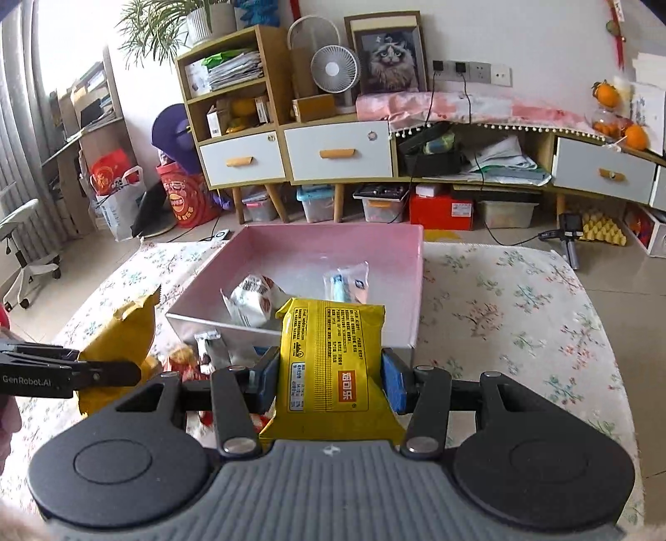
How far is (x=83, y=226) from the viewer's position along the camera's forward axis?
5.703ft

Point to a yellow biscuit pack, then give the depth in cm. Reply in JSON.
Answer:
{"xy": [333, 357], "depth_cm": 12.7}

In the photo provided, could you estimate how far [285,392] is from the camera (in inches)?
4.58

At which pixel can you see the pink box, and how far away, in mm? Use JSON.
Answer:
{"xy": [328, 249], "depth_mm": 417}

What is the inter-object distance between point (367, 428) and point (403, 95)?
3.420 ft

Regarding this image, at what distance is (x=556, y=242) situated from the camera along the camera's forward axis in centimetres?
85.8

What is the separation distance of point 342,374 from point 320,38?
123.1 centimetres

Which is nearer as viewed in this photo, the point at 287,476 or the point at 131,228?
the point at 287,476

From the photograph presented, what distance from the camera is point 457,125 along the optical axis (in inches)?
33.12

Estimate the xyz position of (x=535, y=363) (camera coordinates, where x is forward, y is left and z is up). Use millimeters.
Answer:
(231, -187, -73)

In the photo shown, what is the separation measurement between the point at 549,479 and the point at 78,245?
8.246 feet

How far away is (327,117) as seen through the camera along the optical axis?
94.0 cm

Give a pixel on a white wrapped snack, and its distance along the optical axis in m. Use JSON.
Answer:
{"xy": [254, 300], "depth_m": 0.294}

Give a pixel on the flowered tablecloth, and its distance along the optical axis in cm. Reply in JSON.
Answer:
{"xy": [520, 300], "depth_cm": 29.8}

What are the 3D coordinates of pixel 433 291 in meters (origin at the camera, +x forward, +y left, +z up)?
(0.333, -0.116, -0.010)

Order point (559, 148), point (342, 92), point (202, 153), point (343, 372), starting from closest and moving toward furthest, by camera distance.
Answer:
point (343, 372), point (559, 148), point (342, 92), point (202, 153)

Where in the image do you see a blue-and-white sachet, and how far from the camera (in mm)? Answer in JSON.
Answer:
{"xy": [347, 283], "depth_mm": 326}

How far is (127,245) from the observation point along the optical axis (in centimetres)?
142.7

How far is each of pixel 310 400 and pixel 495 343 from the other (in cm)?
22.0

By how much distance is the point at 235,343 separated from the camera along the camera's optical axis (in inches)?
10.92

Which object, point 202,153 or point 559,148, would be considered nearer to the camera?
point 559,148

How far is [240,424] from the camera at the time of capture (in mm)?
64
